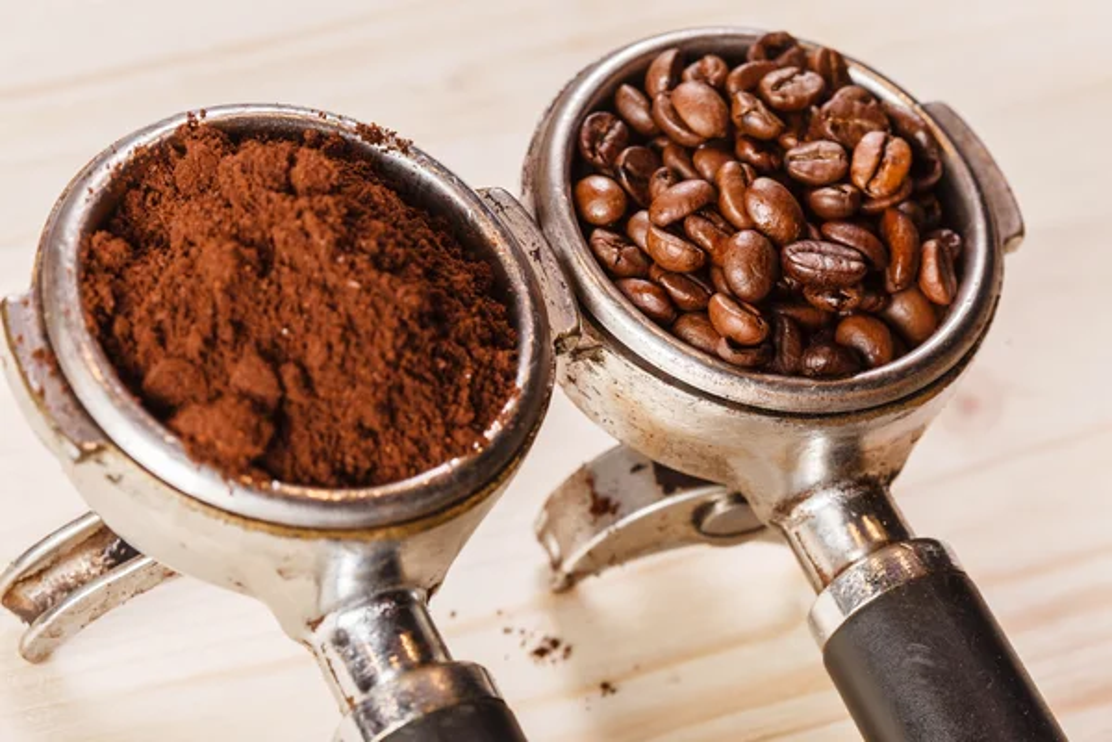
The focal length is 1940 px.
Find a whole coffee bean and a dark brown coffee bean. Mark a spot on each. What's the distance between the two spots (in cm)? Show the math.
Whole coffee bean: pixel (823, 264), depth: about 26.9 cm
Dark brown coffee bean: pixel (899, 249), depth: about 27.4 cm
Gap across the image: about 1.2 cm
Depth gap = 27.4 - 26.9 = 0.5 cm
Distance = sqrt(gap across the image^2 + depth gap^2) = sqrt(1.2^2 + 0.5^2) = 1.3 cm
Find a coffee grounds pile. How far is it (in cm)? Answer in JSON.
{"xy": [295, 312], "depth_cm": 24.3}
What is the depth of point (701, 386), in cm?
26.3
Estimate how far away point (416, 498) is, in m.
0.240
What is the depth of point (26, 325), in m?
0.242
